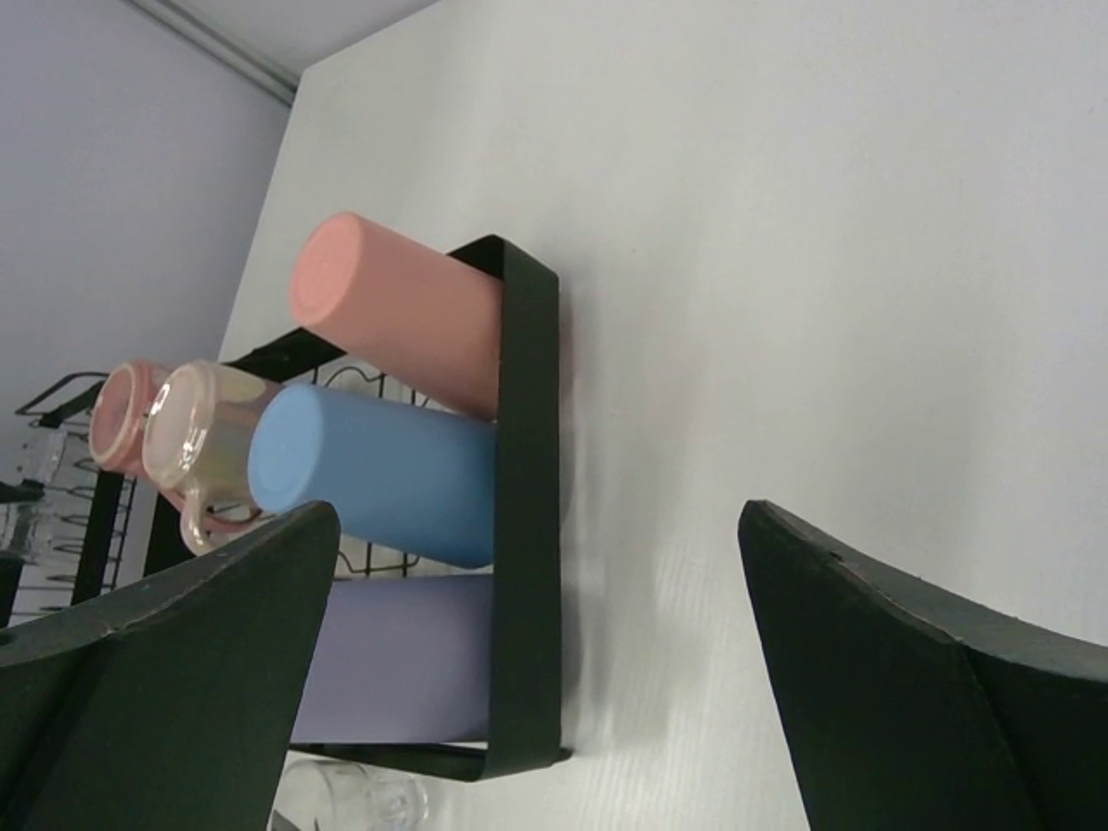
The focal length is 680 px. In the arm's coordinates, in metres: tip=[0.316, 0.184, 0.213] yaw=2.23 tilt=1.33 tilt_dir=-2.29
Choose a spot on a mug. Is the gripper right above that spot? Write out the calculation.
Mug: pixel (210, 405)
Going straight down, the gripper lands at: (821, 603)
Gap right in the image ≈ -0.297 m
Gap up in the image ≈ 0.124 m
Image right, in the arm's axes = (cos(yaw), sin(yaw)) = (cos(2.23), sin(2.23)) = (-0.612, 0.790)
Image up, in the arm's axes = (-sin(yaw), cos(yaw)) = (-0.790, -0.612)
Move = gap right × image right + gap up × image up = -0.297 × (-0.612, 0.790) + 0.124 × (-0.790, -0.612) = (0.084, -0.311) m
Target = tip + move = (0.316, 0.184) + (0.084, -0.311) = (0.400, -0.127) m
Distance to move = √(0.084² + (-0.311)²) = 0.322 m
Lined up (within 0.02 m)? 0.322 ≥ 0.02, so no
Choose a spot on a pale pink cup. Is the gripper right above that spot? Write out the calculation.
Pale pink cup: pixel (409, 310)
Going straight down, the gripper lands at: (821, 603)
Gap right in the image ≈ -0.138 m
Gap up in the image ≈ 0.137 m
Image right, in the arm's axes = (cos(yaw), sin(yaw)) = (cos(2.23), sin(2.23)) = (-0.612, 0.790)
Image up, in the arm's axes = (-sin(yaw), cos(yaw)) = (-0.790, -0.612)
Move = gap right × image right + gap up × image up = -0.138 × (-0.612, 0.790) + 0.137 × (-0.790, -0.612) = (-0.024, -0.193) m
Target = tip + move = (0.316, 0.184) + (-0.024, -0.193) = (0.292, -0.009) m
Distance to move = √((-0.024)² + (-0.193)²) = 0.194 m
Lined up (within 0.02 m)? 0.194 ≥ 0.02, so no
